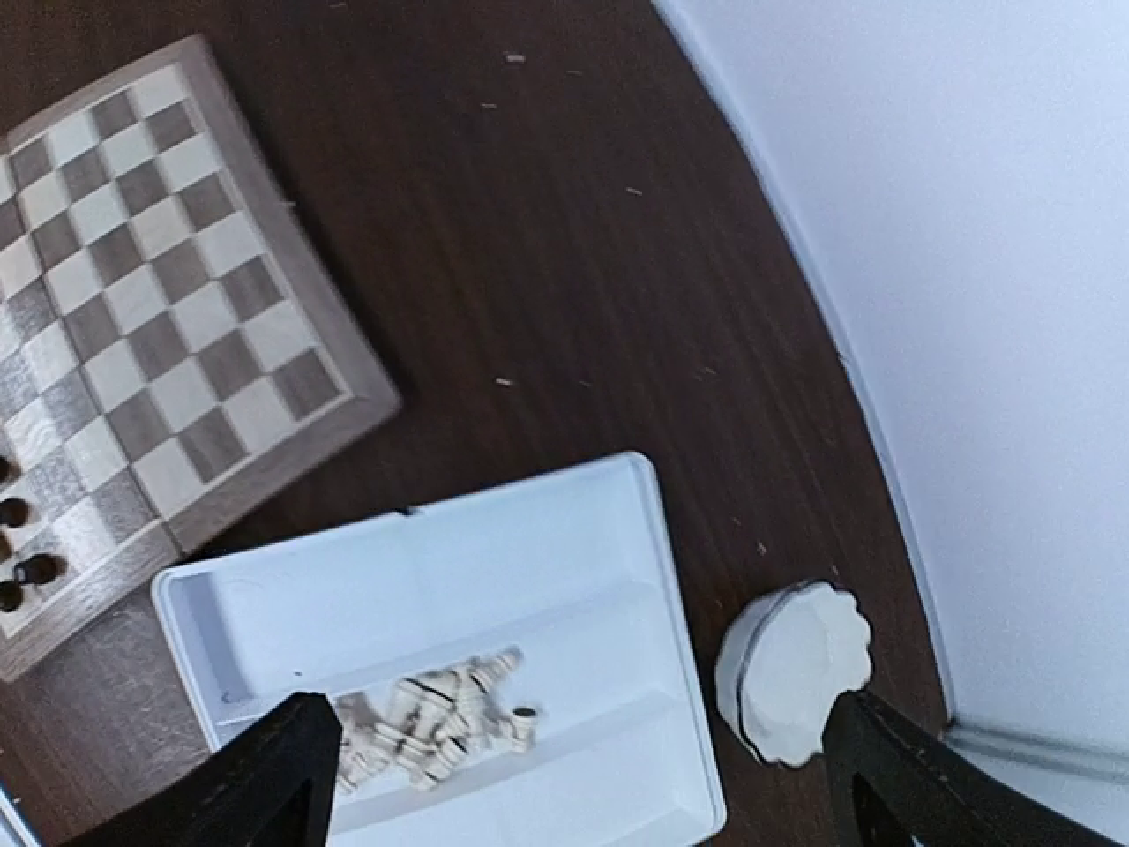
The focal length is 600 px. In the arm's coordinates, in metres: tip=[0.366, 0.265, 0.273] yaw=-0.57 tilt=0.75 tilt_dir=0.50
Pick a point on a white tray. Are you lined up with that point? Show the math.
White tray: pixel (554, 565)
Where the gripper would land if lowered straight down: (401, 610)
Gap right in the image ≈ 0.092 m
Gap up in the image ≈ 0.026 m
Image right, in the arm's axes = (cos(yaw), sin(yaw)) = (cos(-0.57), sin(-0.57)) = (0.842, -0.540)
Image up, in the arm's axes = (-sin(yaw), cos(yaw)) = (0.540, 0.842)
Move = gap right · image right + gap up · image up = 0.092 · (0.842, -0.540) + 0.026 · (0.540, 0.842) = (0.092, -0.028) m
Goal = tip + move = (0.366, 0.265) + (0.092, -0.028) = (0.458, 0.237) m
Length of the move = √(0.092² + (-0.028)²) = 0.096 m
Lined up (within 0.02 m)? 0.096 ≥ 0.02, so no
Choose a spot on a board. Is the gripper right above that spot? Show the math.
Board: pixel (186, 360)
Where the gripper would land if lowered straight down: (401, 610)
Gap right in the image ≈ -0.124 m
Gap up in the image ≈ 0.123 m
Image right, in the arm's axes = (cos(yaw), sin(yaw)) = (cos(-0.57), sin(-0.57)) = (0.842, -0.540)
Image up, in the arm's axes = (-sin(yaw), cos(yaw)) = (0.540, 0.842)
Move = gap right · image right + gap up · image up = -0.124 · (0.842, -0.540) + 0.123 · (0.540, 0.842) = (-0.038, 0.171) m
Goal = tip + move = (0.366, 0.265) + (-0.038, 0.171) = (0.328, 0.436) m
Length of the move = √((-0.038)² + 0.171²) = 0.175 m
Lined up (within 0.02 m)? 0.175 ≥ 0.02, so no
